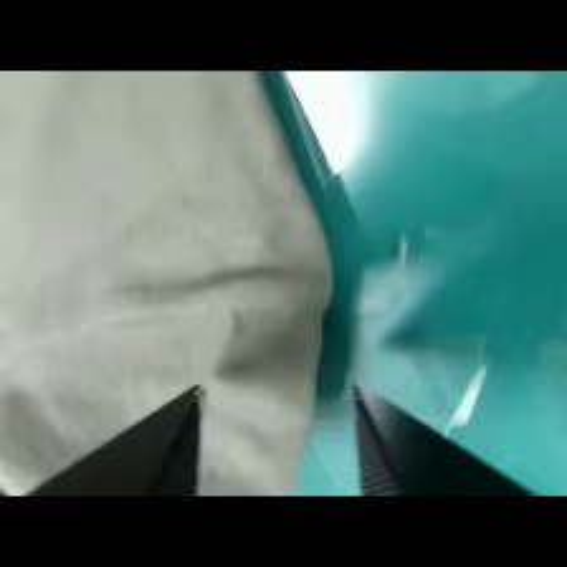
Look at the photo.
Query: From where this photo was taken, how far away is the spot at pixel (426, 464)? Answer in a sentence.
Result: From the lens, the spot at pixel (426, 464) is about 11.9 centimeters away.
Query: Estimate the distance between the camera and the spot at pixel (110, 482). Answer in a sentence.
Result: The spot at pixel (110, 482) has a depth from the camera of 10.8 centimeters.
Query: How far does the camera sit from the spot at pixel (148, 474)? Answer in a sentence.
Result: From where the picture was taken, the spot at pixel (148, 474) is about 11.4 centimeters away.
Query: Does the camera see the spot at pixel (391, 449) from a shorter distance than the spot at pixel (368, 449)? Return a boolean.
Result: true
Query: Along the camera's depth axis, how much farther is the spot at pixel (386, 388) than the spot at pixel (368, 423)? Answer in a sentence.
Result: The spot at pixel (386, 388) is farther from the camera than the spot at pixel (368, 423) by 3.3 centimeters.
